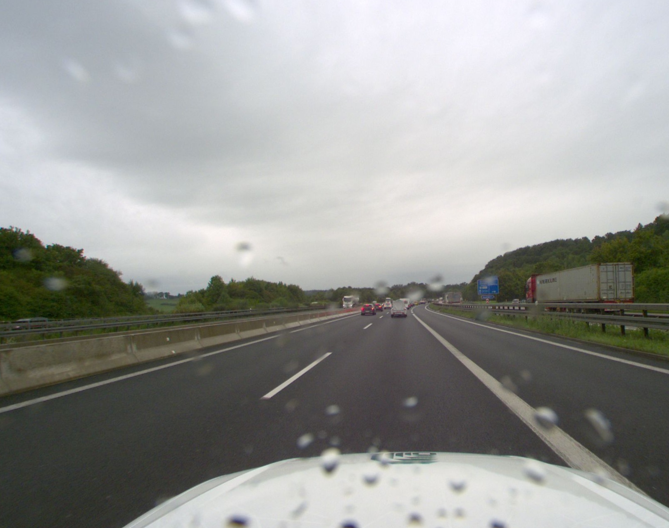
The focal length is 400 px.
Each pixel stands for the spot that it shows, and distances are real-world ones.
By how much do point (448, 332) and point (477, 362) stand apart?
10139 millimetres

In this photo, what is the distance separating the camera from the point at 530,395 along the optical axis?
587 centimetres

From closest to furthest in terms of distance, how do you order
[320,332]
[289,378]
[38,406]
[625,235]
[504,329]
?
[38,406] → [289,378] → [504,329] → [320,332] → [625,235]

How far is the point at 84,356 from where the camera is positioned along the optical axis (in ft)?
33.0

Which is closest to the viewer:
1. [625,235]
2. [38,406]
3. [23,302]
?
[38,406]

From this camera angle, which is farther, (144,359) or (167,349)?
(167,349)

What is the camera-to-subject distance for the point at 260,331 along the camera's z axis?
68.8ft

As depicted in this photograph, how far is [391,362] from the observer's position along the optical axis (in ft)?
32.6

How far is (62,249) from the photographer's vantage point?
76.1 meters

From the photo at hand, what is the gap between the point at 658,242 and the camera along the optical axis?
128 feet

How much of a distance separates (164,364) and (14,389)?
3.56m

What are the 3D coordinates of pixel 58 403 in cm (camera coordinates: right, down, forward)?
(-435, 227, 713)

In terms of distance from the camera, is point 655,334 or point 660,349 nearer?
point 660,349

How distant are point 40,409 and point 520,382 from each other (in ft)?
25.9

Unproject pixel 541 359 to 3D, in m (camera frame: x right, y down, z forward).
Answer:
(5.35, 2.41, 9.40)

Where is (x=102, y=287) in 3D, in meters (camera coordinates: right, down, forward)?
(-35.17, 3.99, 69.35)

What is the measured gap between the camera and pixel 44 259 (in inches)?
2538

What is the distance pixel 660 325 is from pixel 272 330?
18.0 m

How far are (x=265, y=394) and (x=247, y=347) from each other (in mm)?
8368

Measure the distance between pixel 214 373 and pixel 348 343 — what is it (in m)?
6.79

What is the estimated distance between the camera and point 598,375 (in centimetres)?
718

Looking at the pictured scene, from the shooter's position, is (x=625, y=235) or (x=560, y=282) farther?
(x=625, y=235)

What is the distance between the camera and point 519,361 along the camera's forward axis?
9.21 metres
